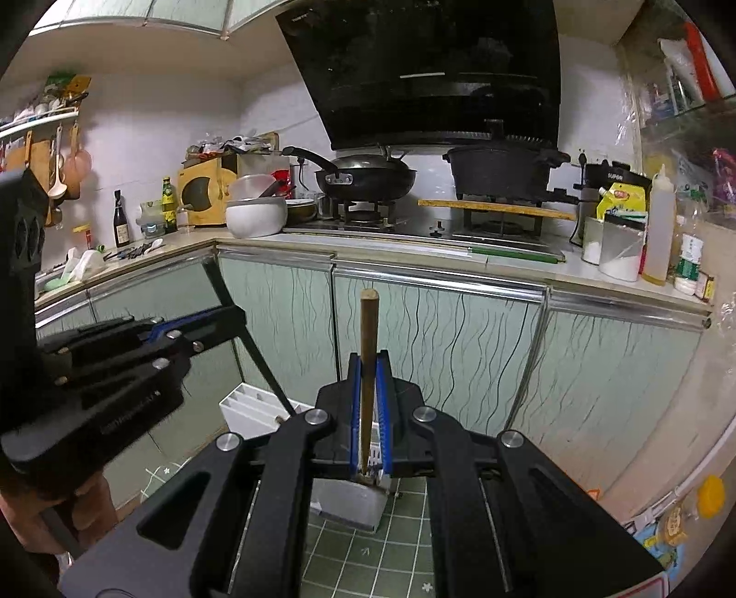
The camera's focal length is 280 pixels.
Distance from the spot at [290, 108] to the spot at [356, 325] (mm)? 1168 millimeters or so.
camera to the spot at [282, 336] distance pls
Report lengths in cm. It's roughly 78.7 centimeters from the lens.
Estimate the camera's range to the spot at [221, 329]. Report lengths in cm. Somewhere near 14.1 centimeters.
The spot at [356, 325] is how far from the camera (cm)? It's 64.9 centimeters away.
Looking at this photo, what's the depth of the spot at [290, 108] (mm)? Its depth is about 1151 millimeters.
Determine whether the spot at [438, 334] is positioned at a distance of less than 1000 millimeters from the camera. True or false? True
